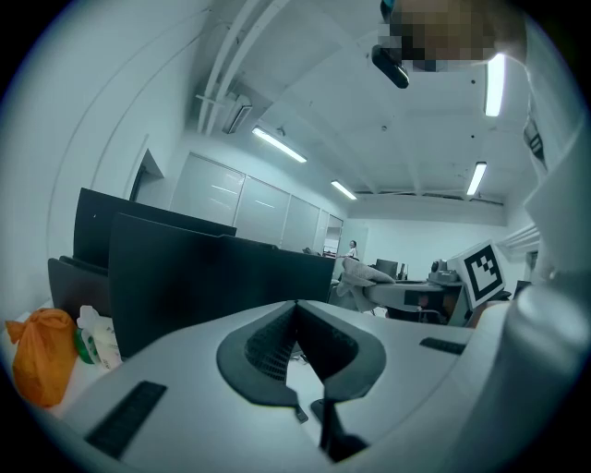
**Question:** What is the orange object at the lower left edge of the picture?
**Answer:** It is an orange plastic bag that has been tied at the top.

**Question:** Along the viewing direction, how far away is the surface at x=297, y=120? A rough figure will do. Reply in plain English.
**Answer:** I'd say 2.4 metres.

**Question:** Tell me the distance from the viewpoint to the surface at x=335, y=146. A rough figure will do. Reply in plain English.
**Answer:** About 2.8 metres from the camera.

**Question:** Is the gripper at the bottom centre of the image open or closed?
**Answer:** The gripper appears to be open, with a gap between its jaws.

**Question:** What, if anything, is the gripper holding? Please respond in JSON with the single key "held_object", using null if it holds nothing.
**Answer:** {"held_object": null}

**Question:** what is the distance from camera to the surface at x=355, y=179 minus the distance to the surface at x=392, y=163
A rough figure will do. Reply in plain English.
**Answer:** Estimated 1.4 metres.

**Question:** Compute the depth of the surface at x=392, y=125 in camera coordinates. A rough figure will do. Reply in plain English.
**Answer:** The depth is 1.7 metres.

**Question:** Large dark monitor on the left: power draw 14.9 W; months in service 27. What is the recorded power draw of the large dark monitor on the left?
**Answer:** 14.9 W

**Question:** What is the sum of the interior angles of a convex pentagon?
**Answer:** The interior angles of a convex pentagon sum to 540 degrees.

